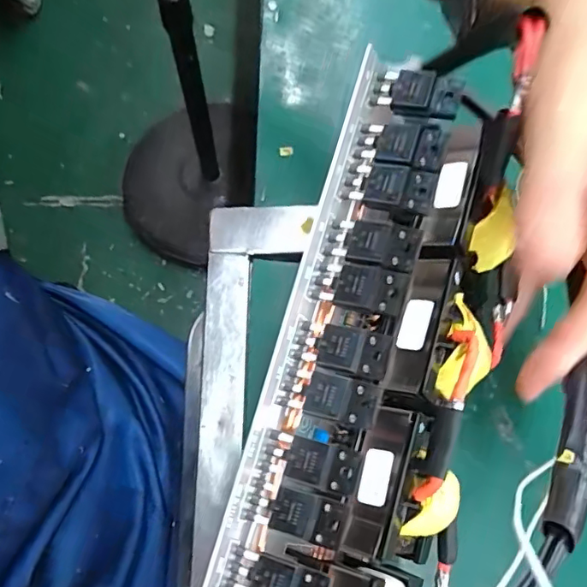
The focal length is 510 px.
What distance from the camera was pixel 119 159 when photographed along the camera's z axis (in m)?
1.300

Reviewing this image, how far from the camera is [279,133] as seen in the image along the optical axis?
363 millimetres

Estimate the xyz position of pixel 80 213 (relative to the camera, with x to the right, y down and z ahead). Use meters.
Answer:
(-0.494, -0.168, 1.220)

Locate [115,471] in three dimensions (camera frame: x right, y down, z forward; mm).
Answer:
(-129, 130, 345)

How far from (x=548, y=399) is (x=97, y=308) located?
1.081 feet

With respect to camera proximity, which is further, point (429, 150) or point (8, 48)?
point (8, 48)

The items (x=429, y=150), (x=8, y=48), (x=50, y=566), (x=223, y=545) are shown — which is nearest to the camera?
(x=223, y=545)

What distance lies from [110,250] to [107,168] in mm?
231

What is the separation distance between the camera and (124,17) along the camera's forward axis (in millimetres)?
1478

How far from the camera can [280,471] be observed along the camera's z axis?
0.525ft

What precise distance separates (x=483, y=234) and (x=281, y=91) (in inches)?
7.44

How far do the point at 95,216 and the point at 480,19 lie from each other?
1115 mm

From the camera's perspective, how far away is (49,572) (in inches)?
11.54

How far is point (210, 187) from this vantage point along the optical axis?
3.958 feet

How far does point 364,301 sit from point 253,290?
140 millimetres

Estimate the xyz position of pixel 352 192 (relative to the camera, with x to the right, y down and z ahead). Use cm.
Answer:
(2.1, -3.3, 19.8)

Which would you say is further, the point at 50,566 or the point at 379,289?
the point at 50,566

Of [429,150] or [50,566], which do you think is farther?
[50,566]

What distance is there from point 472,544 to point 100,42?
1.559 metres

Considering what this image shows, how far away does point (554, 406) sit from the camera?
279 mm

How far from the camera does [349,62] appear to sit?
376mm

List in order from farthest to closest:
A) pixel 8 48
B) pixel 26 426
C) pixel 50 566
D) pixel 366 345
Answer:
pixel 8 48 → pixel 50 566 → pixel 26 426 → pixel 366 345

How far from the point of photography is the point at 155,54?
1506 mm
